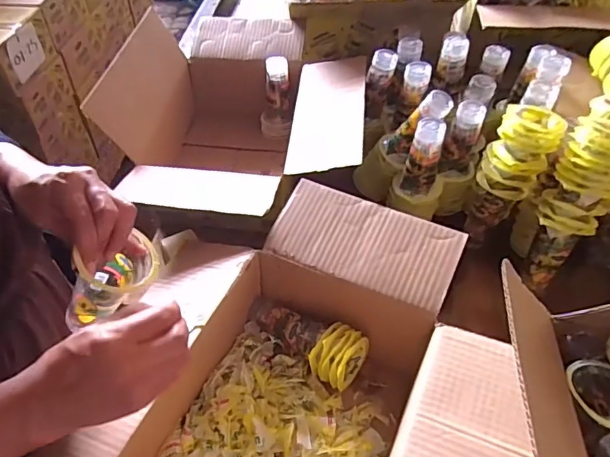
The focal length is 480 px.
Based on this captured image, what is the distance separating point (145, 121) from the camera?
0.825 meters

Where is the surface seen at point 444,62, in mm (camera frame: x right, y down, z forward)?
(227, -275, 842)

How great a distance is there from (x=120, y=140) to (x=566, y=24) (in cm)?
85.4

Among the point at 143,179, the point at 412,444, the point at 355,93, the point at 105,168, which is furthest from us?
the point at 105,168

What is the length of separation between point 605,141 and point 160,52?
2.366ft

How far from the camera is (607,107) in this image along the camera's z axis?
0.698 m

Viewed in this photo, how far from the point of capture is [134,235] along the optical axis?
43.5 cm

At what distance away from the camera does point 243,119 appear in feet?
3.320

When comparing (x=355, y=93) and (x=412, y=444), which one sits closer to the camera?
(x=412, y=444)

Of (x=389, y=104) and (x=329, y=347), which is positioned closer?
(x=329, y=347)

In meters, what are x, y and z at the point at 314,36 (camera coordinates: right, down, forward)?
(0.016, -0.404, 1.042)

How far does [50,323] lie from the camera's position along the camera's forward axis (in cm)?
46.8

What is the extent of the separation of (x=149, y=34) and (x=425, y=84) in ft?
1.626

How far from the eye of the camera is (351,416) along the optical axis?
606mm

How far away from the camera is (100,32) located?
1.564 meters

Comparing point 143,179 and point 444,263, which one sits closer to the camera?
point 444,263

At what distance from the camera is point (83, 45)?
1458 mm

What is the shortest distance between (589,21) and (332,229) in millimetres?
733

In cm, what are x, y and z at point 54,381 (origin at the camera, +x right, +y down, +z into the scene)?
(-17.6, 10.7, 32.0)

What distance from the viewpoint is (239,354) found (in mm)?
641

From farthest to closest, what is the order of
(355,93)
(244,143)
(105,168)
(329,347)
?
(105,168) > (244,143) > (355,93) > (329,347)

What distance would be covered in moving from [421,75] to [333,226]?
0.337 metres

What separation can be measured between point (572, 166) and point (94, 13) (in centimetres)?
148.4
